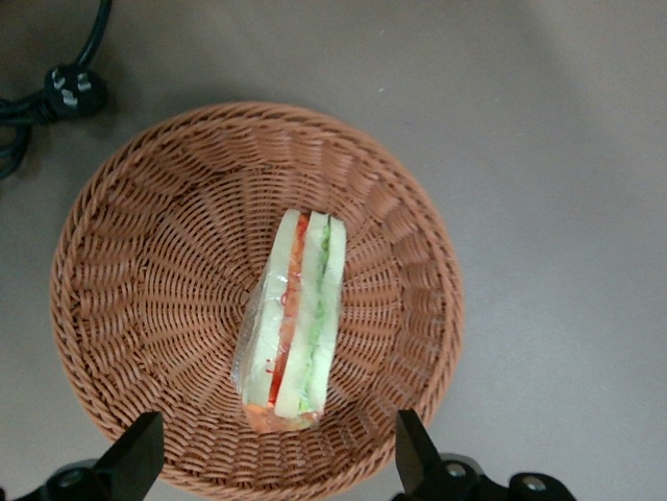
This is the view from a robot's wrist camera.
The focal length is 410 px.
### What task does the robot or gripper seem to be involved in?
It seems to be picking up a packaged sandwich from a basket or placing it there.

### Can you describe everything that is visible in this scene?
A wrapped sandwich with white bread and red and green fillings lies in a round, reddish-brown woven basket on a plain grey surface. Two black gripper fingers reach in from the bottom edge. A black cable with a plug or connector is in the top left corner.

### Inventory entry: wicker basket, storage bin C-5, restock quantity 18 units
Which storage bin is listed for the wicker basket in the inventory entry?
Bin C-5

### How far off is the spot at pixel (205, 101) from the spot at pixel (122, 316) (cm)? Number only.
18.2

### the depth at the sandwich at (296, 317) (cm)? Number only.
24.5

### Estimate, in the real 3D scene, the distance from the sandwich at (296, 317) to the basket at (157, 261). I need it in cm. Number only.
14.3

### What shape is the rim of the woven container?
Round

